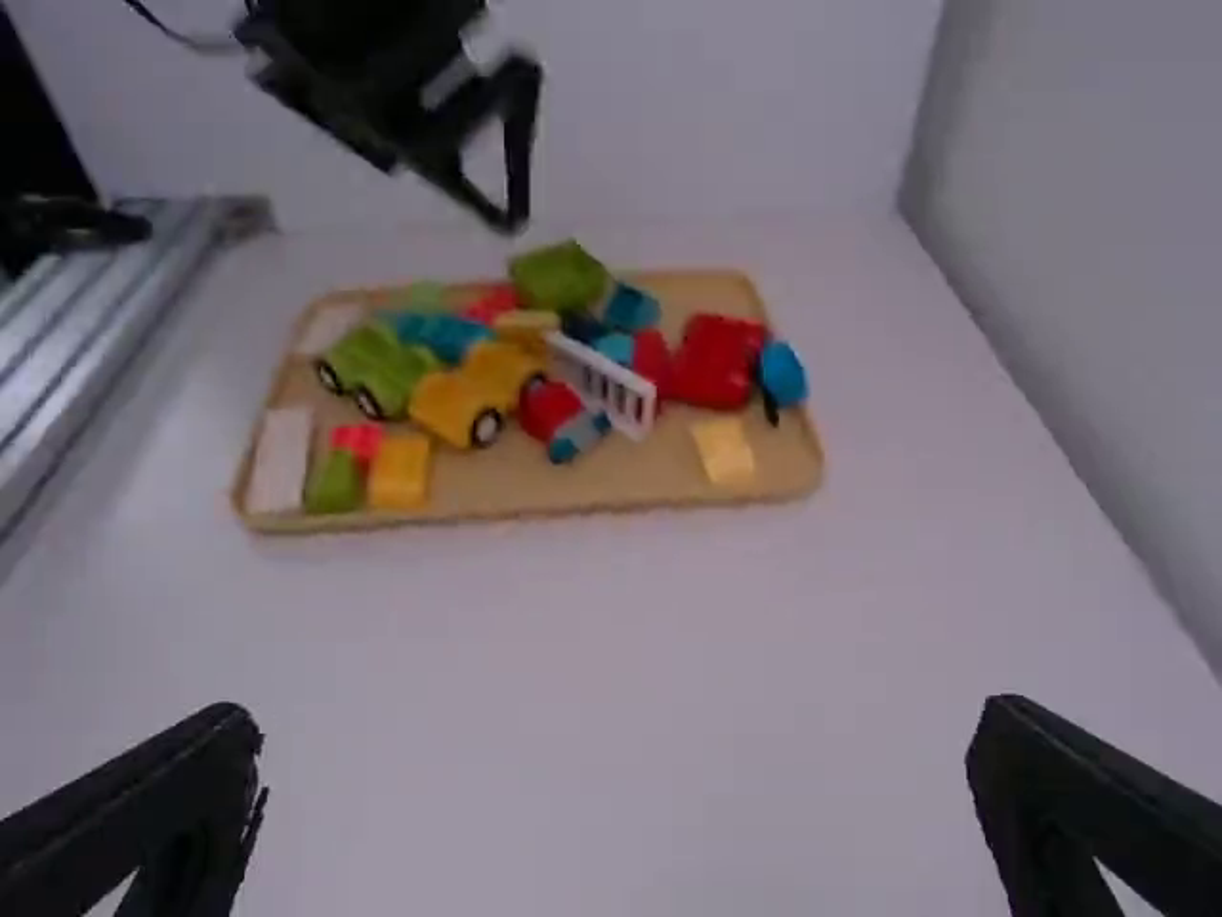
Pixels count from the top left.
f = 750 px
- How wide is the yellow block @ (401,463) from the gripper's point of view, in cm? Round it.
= 4
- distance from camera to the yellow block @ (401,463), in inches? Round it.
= 19
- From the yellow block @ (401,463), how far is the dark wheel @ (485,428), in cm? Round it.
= 6
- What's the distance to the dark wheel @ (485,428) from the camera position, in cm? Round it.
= 50
